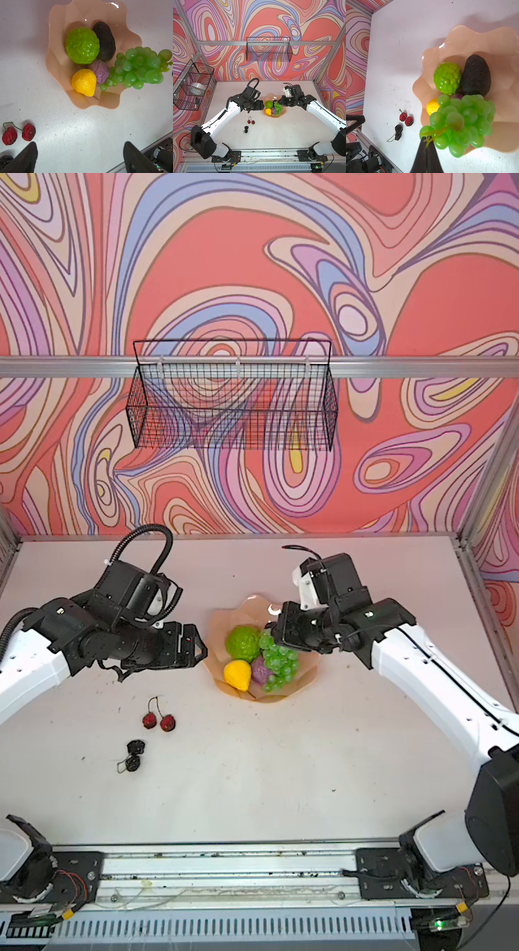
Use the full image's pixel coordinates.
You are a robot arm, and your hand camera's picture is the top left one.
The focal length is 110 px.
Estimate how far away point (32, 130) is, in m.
0.24
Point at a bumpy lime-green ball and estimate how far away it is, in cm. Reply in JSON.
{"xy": [82, 45], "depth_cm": 22.0}
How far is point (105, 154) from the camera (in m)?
0.34
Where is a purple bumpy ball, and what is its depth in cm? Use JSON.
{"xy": [100, 71], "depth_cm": 25.4}
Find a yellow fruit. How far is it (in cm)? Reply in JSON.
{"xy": [84, 82], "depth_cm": 22.6}
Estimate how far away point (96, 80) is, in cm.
25.7
